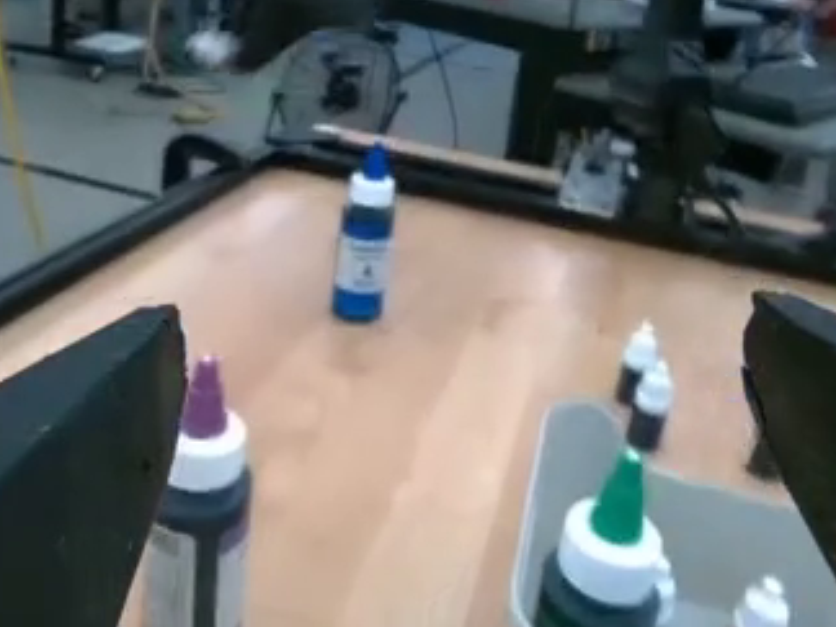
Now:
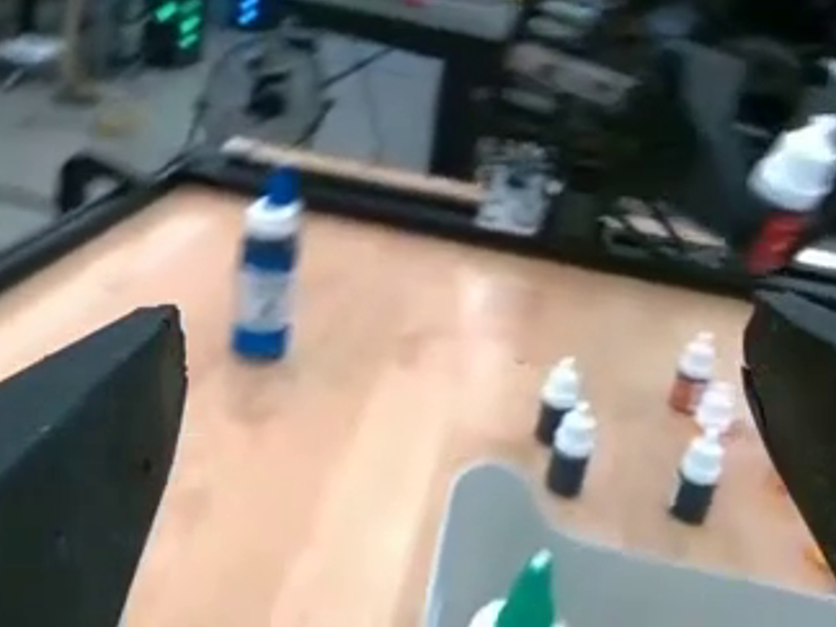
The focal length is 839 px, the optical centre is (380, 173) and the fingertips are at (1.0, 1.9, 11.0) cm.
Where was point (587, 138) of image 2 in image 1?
[665, 127]
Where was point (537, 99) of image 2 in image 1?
[616, 89]
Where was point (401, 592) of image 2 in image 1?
[495, 517]
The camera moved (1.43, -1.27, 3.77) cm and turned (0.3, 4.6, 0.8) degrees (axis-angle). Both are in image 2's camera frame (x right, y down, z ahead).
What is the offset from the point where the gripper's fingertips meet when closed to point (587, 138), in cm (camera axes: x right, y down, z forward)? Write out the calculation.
Match in image 1: (665, 127)
Lens distortion: small
Without the rotation = (665, 127) rotated by (-0.3, -4.6, -0.8) degrees = (591, 129)
Shift in y = 129 - 138 = -9 px, too small to triangulate
Depth ≈ 31.0 cm
Right of the camera = (x - centre x) * depth / focal length = (587 - 380) * 31.0 / 839 = 7.6 cm
Down from the camera = (y - centre y) * depth / focal length = (138 - 173) * 31.0 / 839 = -1.3 cm
From the fingertips = (right, down, depth) - fingertips = (7.6, -1.3, 31.0) - (1.0, 1.9, 11.0) = (6.6, -3.2, 20.0) cm
If I closed now, would that point be between the fingertips? no
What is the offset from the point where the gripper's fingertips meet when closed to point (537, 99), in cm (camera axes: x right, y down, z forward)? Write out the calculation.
Match in image 1: (616, 89)
Lens distortion: small
Without the rotation = (616, 89) rotated by (-0.3, -4.6, -0.8) degrees = (544, 92)
Shift in x = 544 - 537 = 7 px, too small to triangulate
Depth ≈ 31.9 cm
Right of the camera = (x - centre x) * depth / focal length = (537 - 380) * 31.9 / 839 = 6.0 cm
Down from the camera = (y - centre y) * depth / focal length = (99 - 173) * 31.9 / 839 = -2.8 cm
From the fingertips = (right, down, depth) - fingertips = (6.0, -2.8, 31.9) - (1.0, 1.9, 11.0) = (5.0, -4.7, 20.9) cm
If I closed now, would that point be between the fingertips? no
